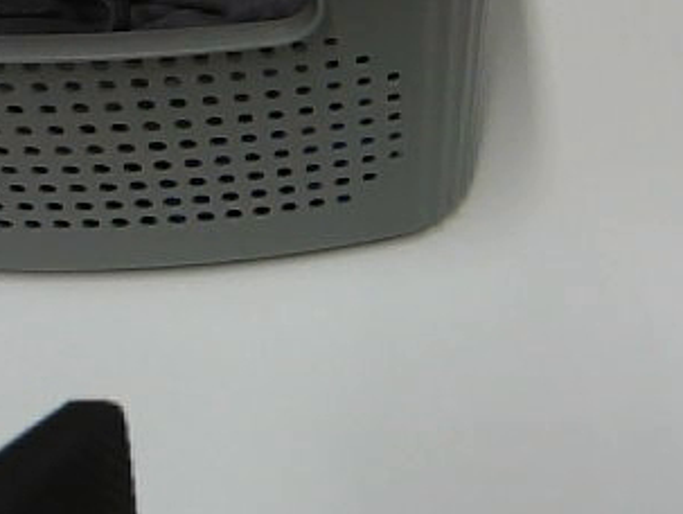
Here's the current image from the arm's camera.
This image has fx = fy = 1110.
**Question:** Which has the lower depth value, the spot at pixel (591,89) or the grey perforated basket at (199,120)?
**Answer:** grey perforated basket at (199,120)

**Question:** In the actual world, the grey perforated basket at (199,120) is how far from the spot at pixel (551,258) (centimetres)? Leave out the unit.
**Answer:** 15.6

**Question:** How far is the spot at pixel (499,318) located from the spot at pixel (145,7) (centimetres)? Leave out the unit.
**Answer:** 18.4

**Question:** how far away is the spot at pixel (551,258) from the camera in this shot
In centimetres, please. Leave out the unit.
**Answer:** 44.9

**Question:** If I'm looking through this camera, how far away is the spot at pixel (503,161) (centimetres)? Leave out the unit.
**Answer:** 48.4

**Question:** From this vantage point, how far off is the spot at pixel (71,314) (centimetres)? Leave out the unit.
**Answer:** 44.9

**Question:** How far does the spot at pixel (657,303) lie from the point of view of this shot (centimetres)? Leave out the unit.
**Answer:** 43.2

